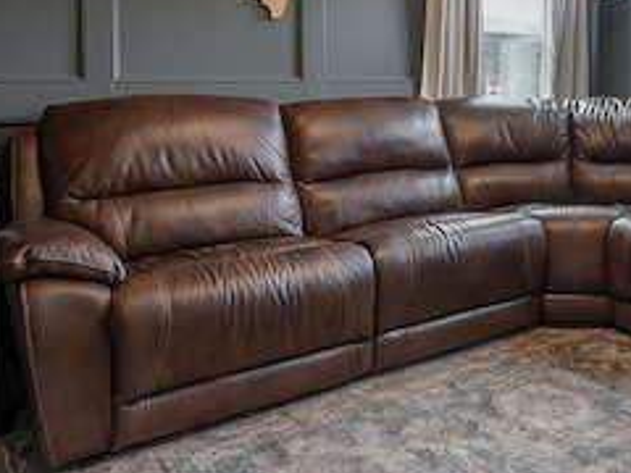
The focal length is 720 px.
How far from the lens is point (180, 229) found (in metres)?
2.97

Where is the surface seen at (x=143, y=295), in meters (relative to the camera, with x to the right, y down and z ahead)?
(-0.48, 0.15, 2.39)

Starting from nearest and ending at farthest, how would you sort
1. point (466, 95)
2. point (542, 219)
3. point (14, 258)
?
point (14, 258), point (542, 219), point (466, 95)

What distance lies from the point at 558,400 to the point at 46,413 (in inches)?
61.5

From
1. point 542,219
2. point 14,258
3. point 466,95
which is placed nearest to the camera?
point 14,258

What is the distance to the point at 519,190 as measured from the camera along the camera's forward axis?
3.64 metres

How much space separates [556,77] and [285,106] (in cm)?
193

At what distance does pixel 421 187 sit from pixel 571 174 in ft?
3.02

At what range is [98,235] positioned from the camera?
284 cm

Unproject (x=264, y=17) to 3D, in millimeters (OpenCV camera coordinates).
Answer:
(-242, -1113, 3639)

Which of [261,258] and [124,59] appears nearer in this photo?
[261,258]

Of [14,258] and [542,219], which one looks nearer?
[14,258]

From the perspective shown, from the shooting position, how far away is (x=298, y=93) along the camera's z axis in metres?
3.80

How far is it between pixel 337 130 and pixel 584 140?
1399 mm

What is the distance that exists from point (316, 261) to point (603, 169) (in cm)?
184

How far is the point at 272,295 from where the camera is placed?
2.55m

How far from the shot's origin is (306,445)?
2.39 meters

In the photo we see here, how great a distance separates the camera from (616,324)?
3065mm

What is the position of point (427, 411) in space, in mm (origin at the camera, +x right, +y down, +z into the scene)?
(400, 576, 2527)

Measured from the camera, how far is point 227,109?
10.6 ft

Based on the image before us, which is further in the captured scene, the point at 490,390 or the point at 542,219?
the point at 542,219

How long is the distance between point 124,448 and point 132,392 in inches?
6.9

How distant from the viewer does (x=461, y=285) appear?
2.91 m
